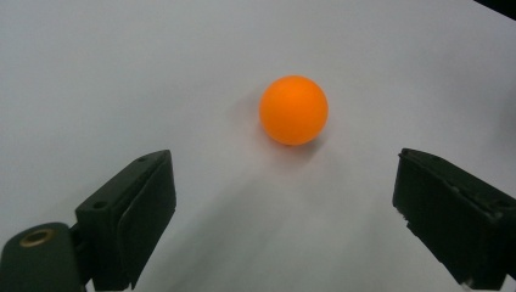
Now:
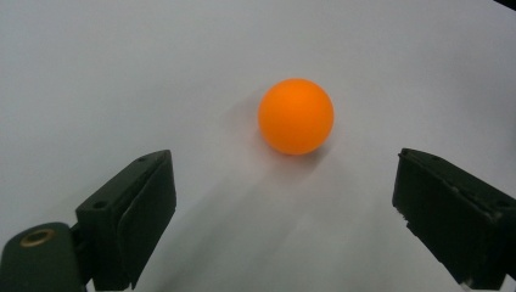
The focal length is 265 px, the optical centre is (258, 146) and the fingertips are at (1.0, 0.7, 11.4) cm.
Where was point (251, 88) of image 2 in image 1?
[252, 85]
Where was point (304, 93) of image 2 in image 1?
[302, 89]
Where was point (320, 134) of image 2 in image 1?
[316, 126]
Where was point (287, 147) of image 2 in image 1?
[286, 139]
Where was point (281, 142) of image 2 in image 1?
[281, 134]
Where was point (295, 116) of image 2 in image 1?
[293, 109]
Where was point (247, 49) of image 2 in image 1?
[248, 49]
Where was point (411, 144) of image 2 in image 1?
[402, 138]
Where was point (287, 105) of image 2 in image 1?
[286, 99]
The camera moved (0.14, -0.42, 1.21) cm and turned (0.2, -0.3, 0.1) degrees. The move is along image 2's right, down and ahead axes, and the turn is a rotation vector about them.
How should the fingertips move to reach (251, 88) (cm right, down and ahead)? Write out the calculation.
Same point in image 1: (252, 85)
Lens distortion: small
Without the rotation = (252, 85) rotated by (-0.2, 0.3, -0.1) degrees = (253, 86)
Parallax in x = 253 - 251 = 2 px, too small to triangulate
Depth ≈ 17.5 cm
Right of the camera = (x - centre x) · depth / focal length = (251 - 258) · 17.5 / 265 = -0.5 cm
Down from the camera = (y - centre y) · depth / focal length = (88 - 146) · 17.5 / 265 = -3.8 cm
Offset = (right, down, depth) - fingertips = (-0.5, -3.8, 17.5) - (1.0, 0.7, 11.4) = (-1.5, -4.5, 6.1) cm
Between the fingers? no
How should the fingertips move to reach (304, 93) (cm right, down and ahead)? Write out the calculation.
Same point in image 1: (302, 89)
Lens distortion: small
Without the rotation = (302, 89) rotated by (-0.2, 0.3, -0.1) degrees = (303, 90)
Parallax in y = 90 - 93 = -3 px, too small to triangulate
Depth ≈ 12.6 cm
Right of the camera = (x - centre x) · depth / focal length = (304 - 258) · 12.6 / 265 = 2.2 cm
Down from the camera = (y - centre y) · depth / focal length = (93 - 146) · 12.6 / 265 = -2.5 cm
Offset = (right, down, depth) - fingertips = (2.2, -2.5, 12.6) - (1.0, 0.7, 11.4) = (1.2, -3.2, 1.2) cm
Between the fingers? no
